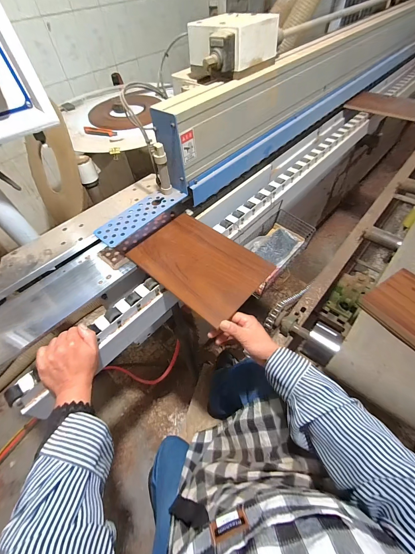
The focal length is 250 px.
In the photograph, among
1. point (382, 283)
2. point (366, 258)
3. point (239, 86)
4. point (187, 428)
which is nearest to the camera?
point (239, 86)

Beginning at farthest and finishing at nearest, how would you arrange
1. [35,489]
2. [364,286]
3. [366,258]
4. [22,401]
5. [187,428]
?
[366,258] > [364,286] > [187,428] > [22,401] > [35,489]

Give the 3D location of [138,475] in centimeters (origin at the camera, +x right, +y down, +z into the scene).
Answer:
(-29.8, 86.0, 107.3)

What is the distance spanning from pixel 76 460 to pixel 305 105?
1053 millimetres

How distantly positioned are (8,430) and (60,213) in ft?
3.562

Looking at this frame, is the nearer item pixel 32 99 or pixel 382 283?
pixel 32 99

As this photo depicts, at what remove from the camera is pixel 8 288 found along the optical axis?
1.724 feet

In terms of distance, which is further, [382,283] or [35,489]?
[382,283]

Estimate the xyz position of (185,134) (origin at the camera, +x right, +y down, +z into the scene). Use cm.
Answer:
(-4.6, -30.0, 51.3)

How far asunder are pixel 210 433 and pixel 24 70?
90.9cm

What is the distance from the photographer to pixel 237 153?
67.7 centimetres

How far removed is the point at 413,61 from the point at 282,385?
2178 mm

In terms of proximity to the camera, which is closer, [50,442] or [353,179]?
[50,442]

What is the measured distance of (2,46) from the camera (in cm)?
42.3

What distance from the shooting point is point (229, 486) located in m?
0.492

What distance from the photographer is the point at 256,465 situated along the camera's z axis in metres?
0.474

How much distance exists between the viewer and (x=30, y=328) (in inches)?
19.71

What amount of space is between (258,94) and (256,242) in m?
0.382

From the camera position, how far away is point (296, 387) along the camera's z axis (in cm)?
41.8

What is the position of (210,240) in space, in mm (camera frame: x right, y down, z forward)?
(8, -86, 577)

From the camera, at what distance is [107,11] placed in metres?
1.687

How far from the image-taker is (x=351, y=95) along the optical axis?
1065 millimetres

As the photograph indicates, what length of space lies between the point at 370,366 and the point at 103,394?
1282mm
